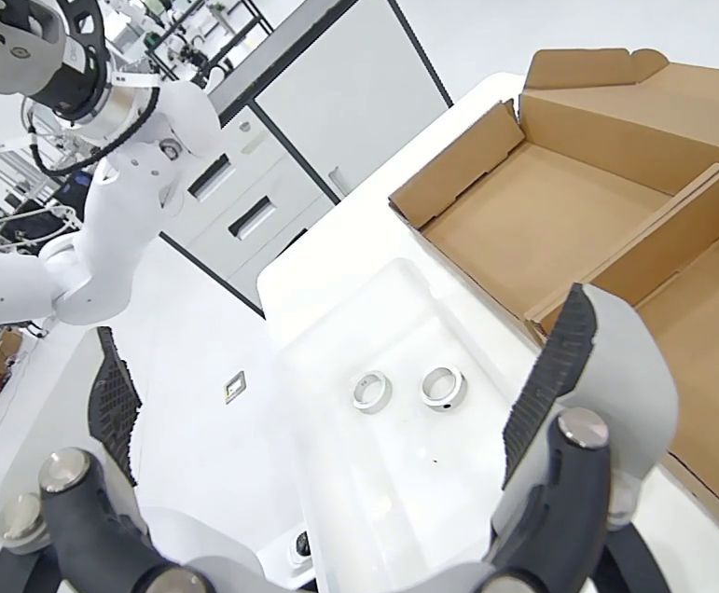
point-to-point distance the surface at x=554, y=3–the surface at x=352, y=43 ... 1.96 m
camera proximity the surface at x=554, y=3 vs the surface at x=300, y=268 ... the surface at x=300, y=268
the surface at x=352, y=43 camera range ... 0.95 m
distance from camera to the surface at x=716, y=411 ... 0.32 m
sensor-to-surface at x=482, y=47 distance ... 2.49 m
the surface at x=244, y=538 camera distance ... 1.37 m
